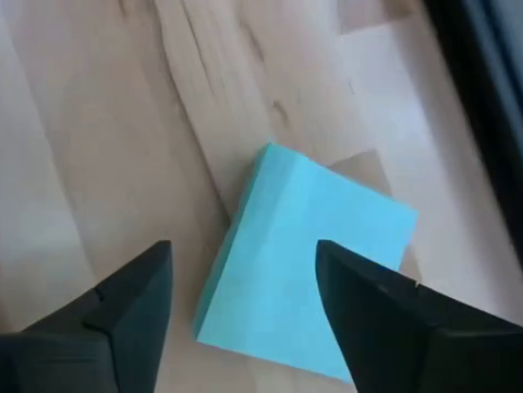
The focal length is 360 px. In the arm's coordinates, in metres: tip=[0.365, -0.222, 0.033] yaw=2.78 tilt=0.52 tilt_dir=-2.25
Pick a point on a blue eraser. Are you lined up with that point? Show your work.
Blue eraser: pixel (260, 318)
Spot straight below the gripper: (241, 252)
Gap right in the image: about 0.008 m
Gap up in the image: about -0.023 m
Image right, in the arm's axes = (cos(yaw), sin(yaw)) = (cos(2.78), sin(2.78)) = (-0.935, 0.354)
Image up, in the arm's axes = (-sin(yaw), cos(yaw)) = (-0.354, -0.935)
Move = gap right * image right + gap up * image up = 0.008 * (-0.935, 0.354) + (-0.023) * (-0.354, -0.935) = (0.001, 0.024) m
New position = tip + move = (0.365, -0.222) + (0.001, 0.024) = (0.366, -0.198) m
Distance to move = sqrt(0.001^2 + 0.024^2) = 0.024 m
Lined up (within 0.02 m)? 0.024 >= 0.02, so no
